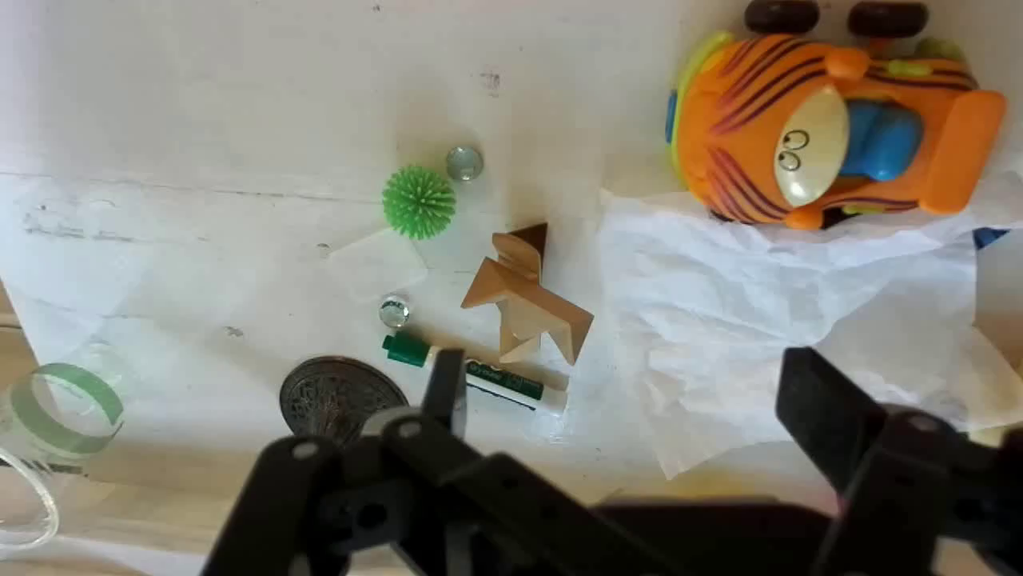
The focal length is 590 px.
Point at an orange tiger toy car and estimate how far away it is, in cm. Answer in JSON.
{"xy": [818, 126], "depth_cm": 22.3}
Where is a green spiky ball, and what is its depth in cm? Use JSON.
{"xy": [417, 190], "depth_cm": 29.7}
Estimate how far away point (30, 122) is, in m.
0.329
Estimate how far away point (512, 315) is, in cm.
28.3
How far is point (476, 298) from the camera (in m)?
0.282
